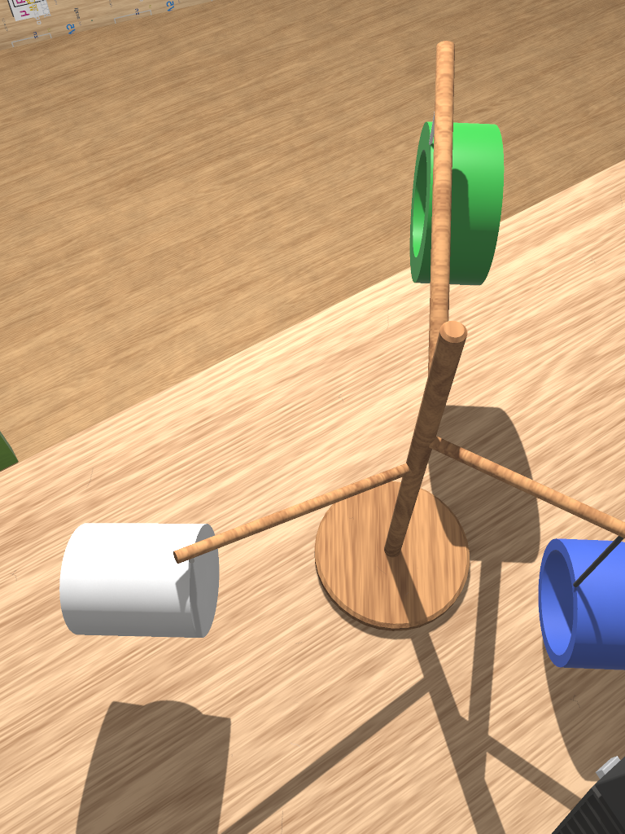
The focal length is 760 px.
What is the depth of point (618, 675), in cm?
62.0
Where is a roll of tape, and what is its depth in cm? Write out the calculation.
Pixel: (591, 604)
Edges: (581, 539), (581, 668)
Size in the image = 668 - 539 = 129 px
Actual size ≈ 9.0 cm
Distance = focal length · actual size / size in the image = 760 · 9.0 / 129 = 53.0 cm
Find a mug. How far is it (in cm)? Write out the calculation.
Pixel: (138, 581)
Edges: (60, 579), (218, 580)
Size in the image = √((218 - 60)² + (580 - 579)²) = 158 px
Actual size ≈ 10.3 cm
Distance = focal length · actual size / size in the image = 760 · 10.3 / 158 = 49.5 cm
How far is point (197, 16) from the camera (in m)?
2.312
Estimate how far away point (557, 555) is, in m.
0.587
